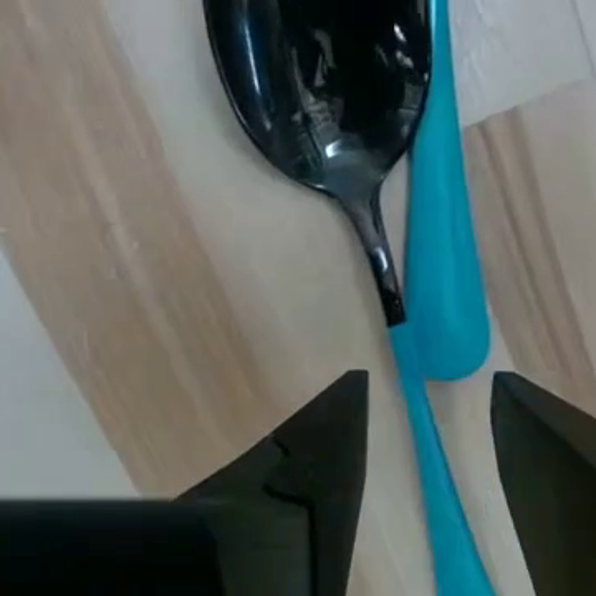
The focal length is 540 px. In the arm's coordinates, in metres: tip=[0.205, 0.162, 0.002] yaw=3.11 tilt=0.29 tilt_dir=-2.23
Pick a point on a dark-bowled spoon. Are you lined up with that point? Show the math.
Dark-bowled spoon: at (323, 83)
Going straight down, the gripper lands at: (414, 373)
Gap right in the image ≈ -0.021 m
Gap up in the image ≈ 0.061 m
Image right, in the arm's axes = (cos(yaw), sin(yaw)) = (cos(3.11), sin(3.11)) = (-1.000, 0.032)
Image up, in the arm's axes = (-sin(yaw), cos(yaw)) = (-0.032, -1.000)
Move = gap right · image right + gap up · image up = -0.021 · (-1.000, 0.032) + 0.061 · (-0.032, -1.000) = (0.019, -0.062) m
Goal = tip + move = (0.205, 0.162) + (0.019, -0.062) = (0.224, 0.100) m
Length of the move = √(0.019² + (-0.062)²) = 0.065 m
Lined up (within 0.02 m)? 0.065 ≥ 0.02, so no
